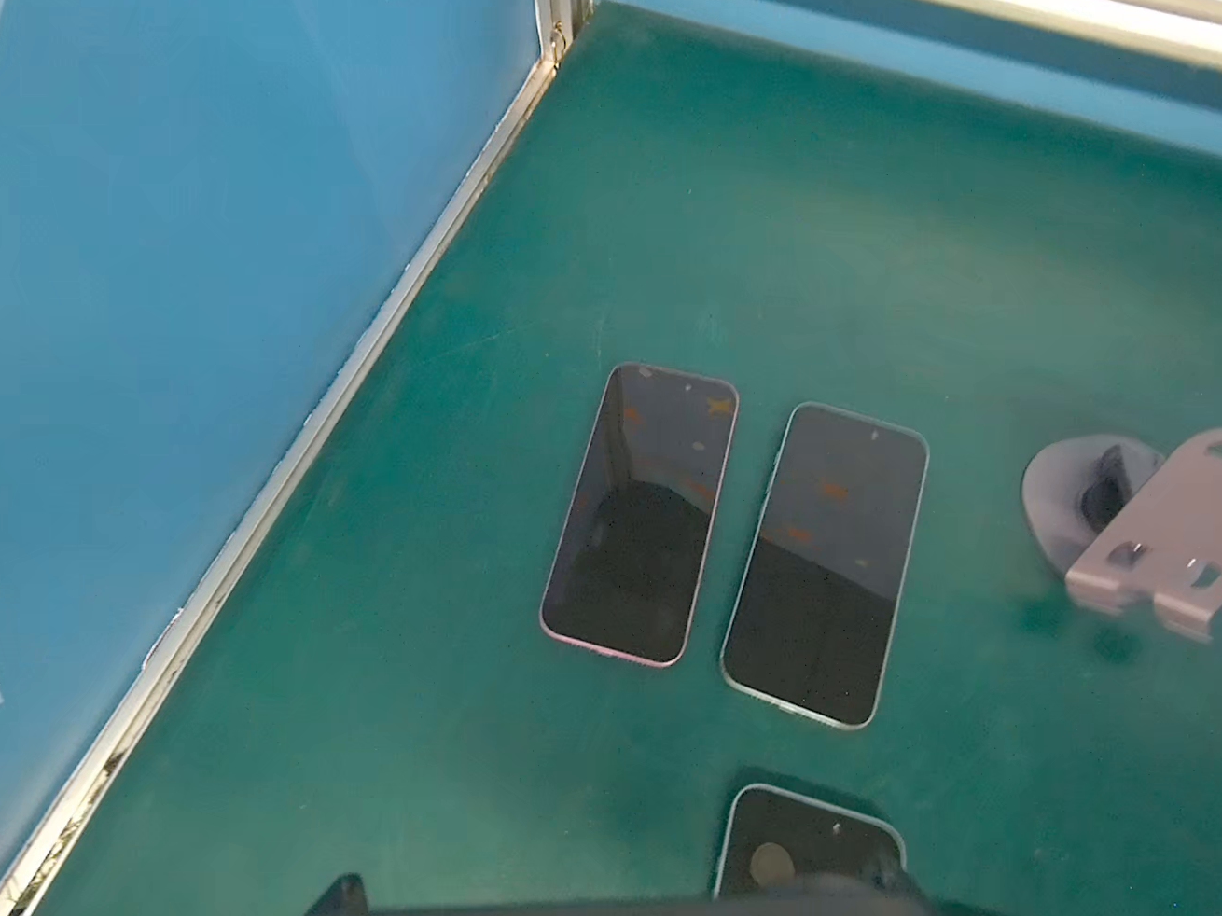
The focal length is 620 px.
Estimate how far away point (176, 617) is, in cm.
31.0
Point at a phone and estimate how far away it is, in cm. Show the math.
Position in the image: (619, 599)
Edges: (606, 654), (673, 371)
Size in pixels = sqrt((673 - 606)**2 + (654 - 371)**2) = 291 px
Physical size ~ 14.9 cm
Depth = focal length * physical size / size in pixels = 620 * 14.9 / 291 = 31.7 cm
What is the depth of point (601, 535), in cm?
31.3
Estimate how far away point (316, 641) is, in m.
0.303
